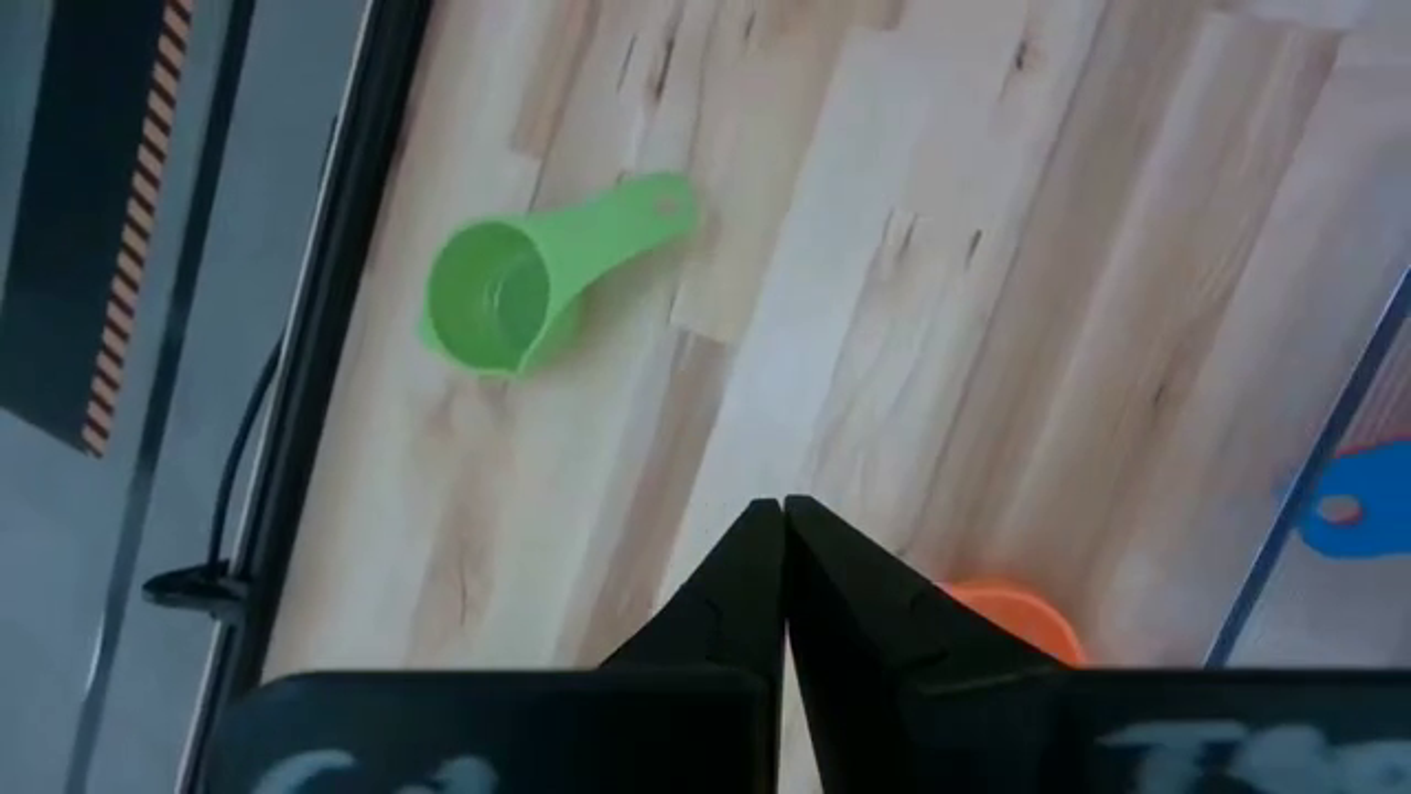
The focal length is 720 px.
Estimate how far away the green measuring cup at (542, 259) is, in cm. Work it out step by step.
True size ~ 11.8 cm
Opposite edges: (443, 351), (631, 178)
Size in pixels = sqrt((631 - 443)**2 + (351 - 178)**2) = 255 px
Distance from the camera = focal length * true size / size in pixels = 720 * 11.8 / 255 = 33.3 cm
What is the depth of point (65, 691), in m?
1.975
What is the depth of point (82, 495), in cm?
193.2
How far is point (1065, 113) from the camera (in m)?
0.279
